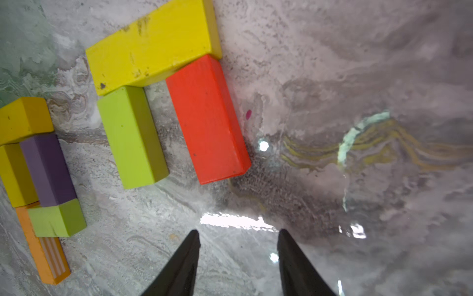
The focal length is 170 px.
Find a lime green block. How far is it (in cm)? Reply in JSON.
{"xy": [124, 108], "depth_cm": 10.5}
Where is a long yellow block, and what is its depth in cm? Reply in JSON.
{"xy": [173, 36], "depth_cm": 8.6}
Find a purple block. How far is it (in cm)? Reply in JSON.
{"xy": [42, 150], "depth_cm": 14.7}
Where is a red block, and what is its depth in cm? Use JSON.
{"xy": [197, 87], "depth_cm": 8.6}
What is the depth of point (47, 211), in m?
0.16
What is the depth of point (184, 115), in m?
0.09
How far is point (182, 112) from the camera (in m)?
0.09
